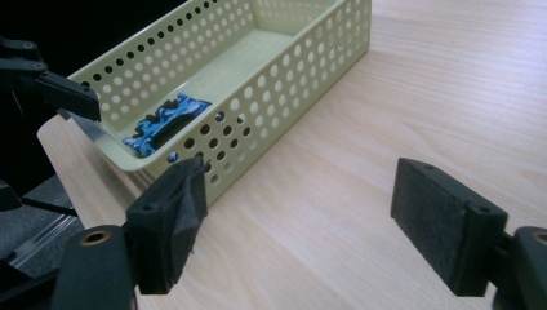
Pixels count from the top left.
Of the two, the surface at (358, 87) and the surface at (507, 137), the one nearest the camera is the surface at (507, 137).
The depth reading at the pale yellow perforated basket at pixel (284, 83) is 239 millimetres.
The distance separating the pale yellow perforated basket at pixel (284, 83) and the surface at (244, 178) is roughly 91 millimetres.
